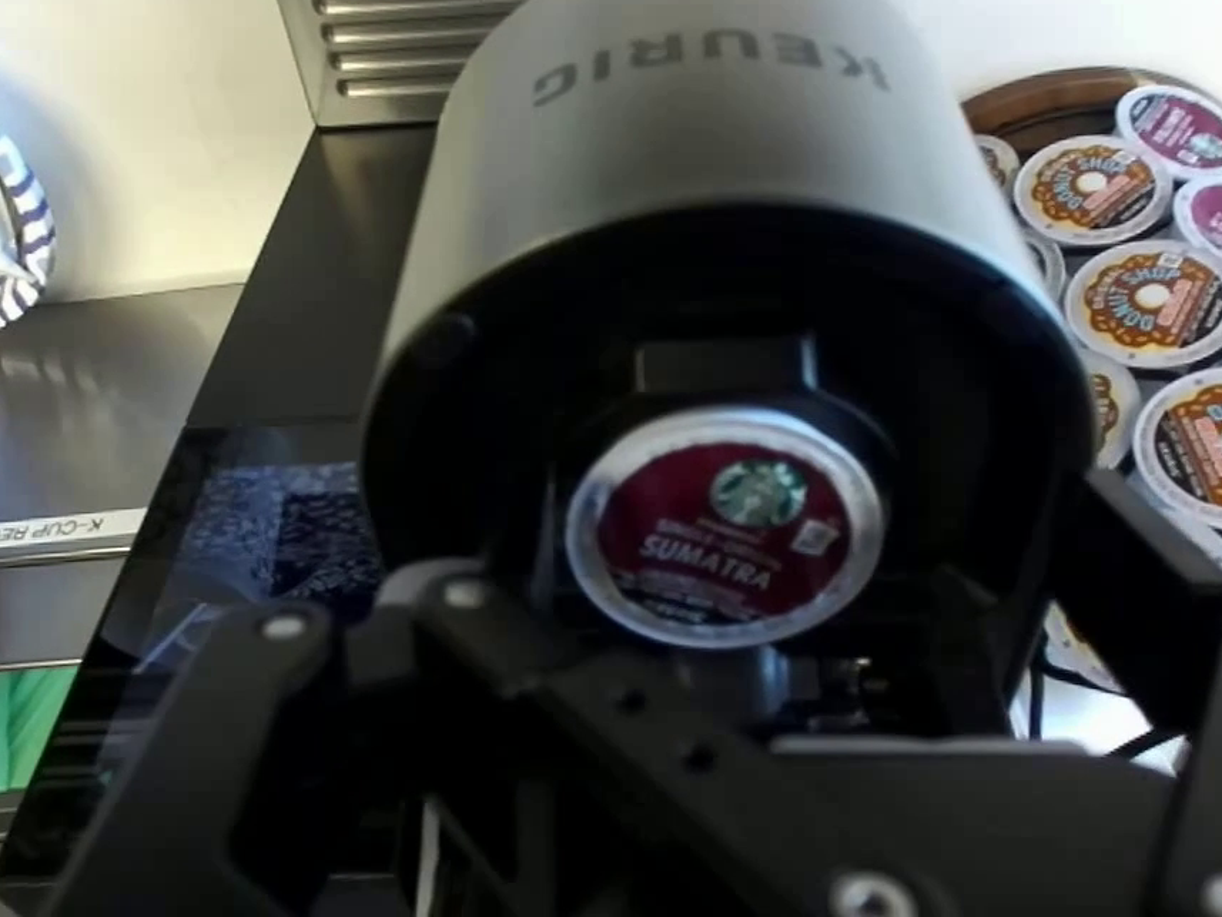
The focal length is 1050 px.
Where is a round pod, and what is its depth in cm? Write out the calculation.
Location: (726, 528)
Opposite edges: (576, 486), (874, 569)
Apparent span = √((874 - 576)² + (569 - 486)²) = 309 px
Physical span ≈ 5.0 cm
Depth = focal length · physical span / apparent span = 1050 · 5.0 / 309 = 17.0 cm
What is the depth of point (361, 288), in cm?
33.0
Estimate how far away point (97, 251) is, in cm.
49.4
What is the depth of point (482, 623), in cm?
11.3
